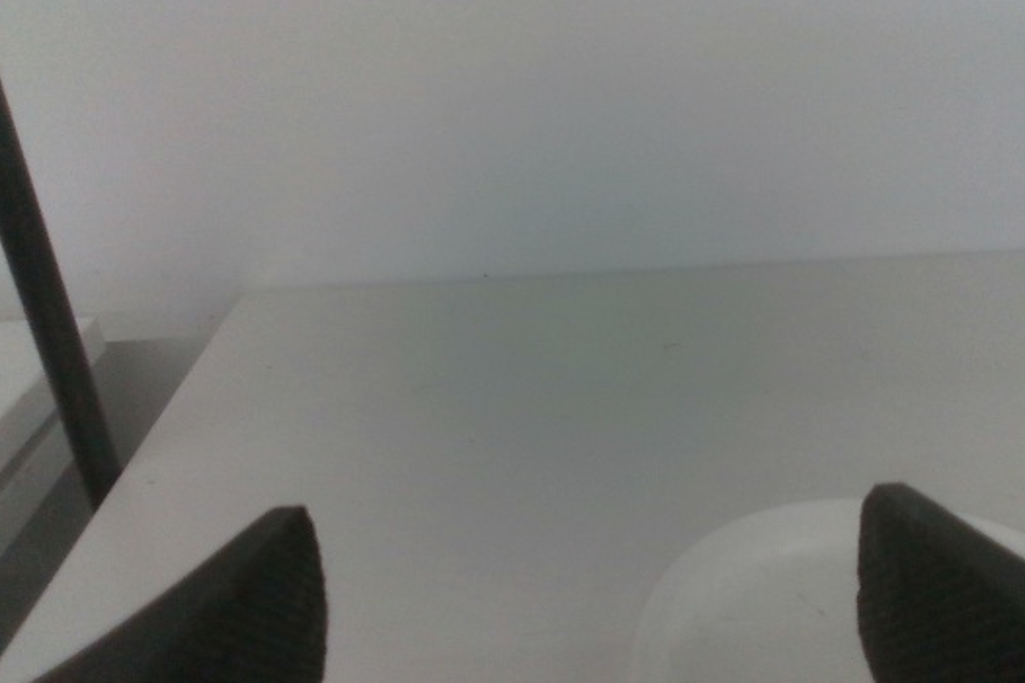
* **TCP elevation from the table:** 17.0 centimeters
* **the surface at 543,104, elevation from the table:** 12.8 centimeters
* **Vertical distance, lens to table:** 24.7 centimeters
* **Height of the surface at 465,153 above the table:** 9.7 centimeters
